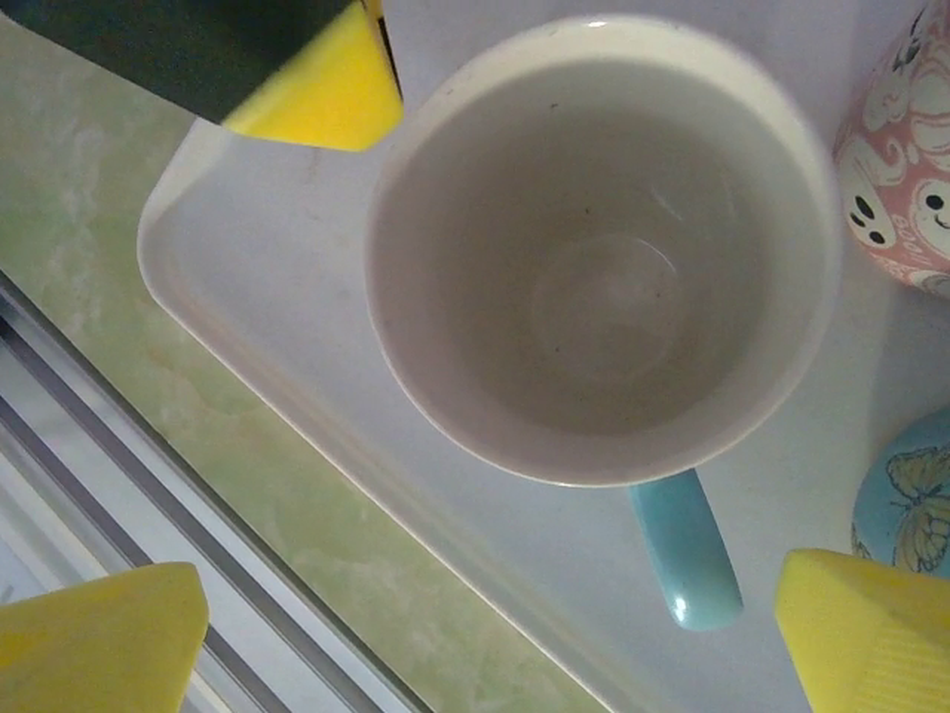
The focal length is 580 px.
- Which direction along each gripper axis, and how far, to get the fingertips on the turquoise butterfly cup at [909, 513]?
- Right: 103 millimetres, then down: 21 millimetres, then forward: 42 millimetres
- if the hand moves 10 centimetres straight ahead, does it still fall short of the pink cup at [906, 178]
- No
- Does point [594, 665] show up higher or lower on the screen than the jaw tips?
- Lower
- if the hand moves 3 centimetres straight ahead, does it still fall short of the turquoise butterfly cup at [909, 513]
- Yes
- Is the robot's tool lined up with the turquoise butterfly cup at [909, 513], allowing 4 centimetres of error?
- No
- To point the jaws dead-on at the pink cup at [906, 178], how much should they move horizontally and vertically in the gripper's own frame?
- Right: 99 millimetres, then up: 54 millimetres
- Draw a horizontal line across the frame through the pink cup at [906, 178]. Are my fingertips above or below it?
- Below
